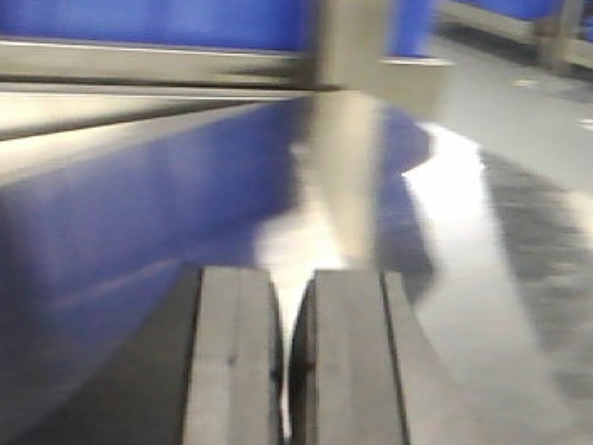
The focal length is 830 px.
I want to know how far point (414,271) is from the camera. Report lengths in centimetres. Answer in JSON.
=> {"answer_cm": 44.4}
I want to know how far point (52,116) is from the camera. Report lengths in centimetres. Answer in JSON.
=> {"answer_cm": 61.6}
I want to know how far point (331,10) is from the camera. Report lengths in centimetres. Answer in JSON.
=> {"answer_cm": 72.9}
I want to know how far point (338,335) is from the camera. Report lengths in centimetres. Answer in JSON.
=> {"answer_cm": 9.8}
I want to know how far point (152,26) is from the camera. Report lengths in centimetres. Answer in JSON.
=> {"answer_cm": 70.8}
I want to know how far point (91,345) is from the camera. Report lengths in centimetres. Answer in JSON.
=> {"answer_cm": 36.1}
